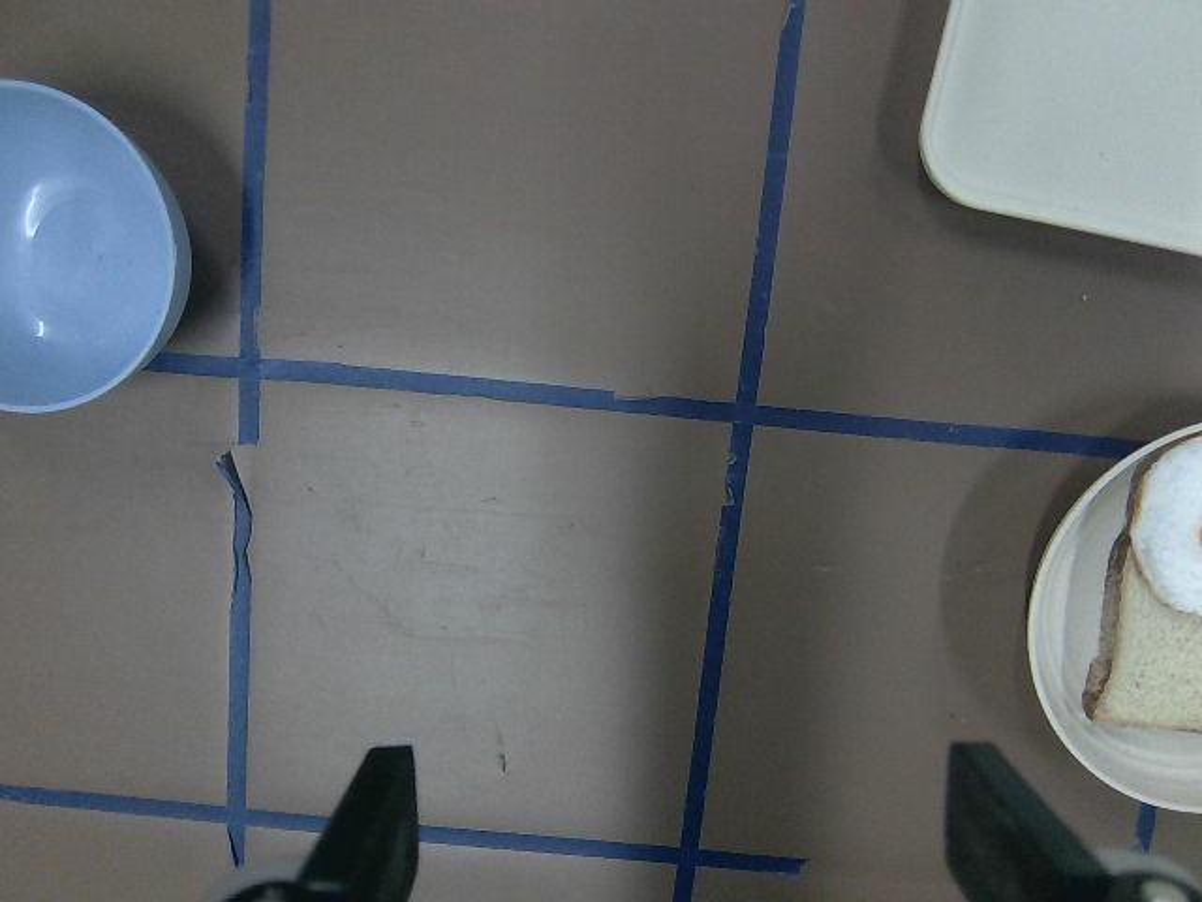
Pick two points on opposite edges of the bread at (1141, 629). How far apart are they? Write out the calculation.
Actual size ≈ 12.9 cm
Edge pixels: (1141, 470), (1141, 726)
Size in pixels = 726 - 470 = 256 px
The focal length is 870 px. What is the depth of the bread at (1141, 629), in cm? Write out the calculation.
Distance from the camera = focal length * actual size / size in pixels = 870 * 12.9 / 256 = 43.8 cm
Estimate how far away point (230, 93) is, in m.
0.398
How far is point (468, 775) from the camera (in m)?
0.453
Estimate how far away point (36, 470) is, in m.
0.426
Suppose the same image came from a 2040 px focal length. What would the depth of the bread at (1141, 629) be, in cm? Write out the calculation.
Distance from the camera = focal length * actual size / size in pixels = 2040 * 12.9 / 256 = 102.8 cm
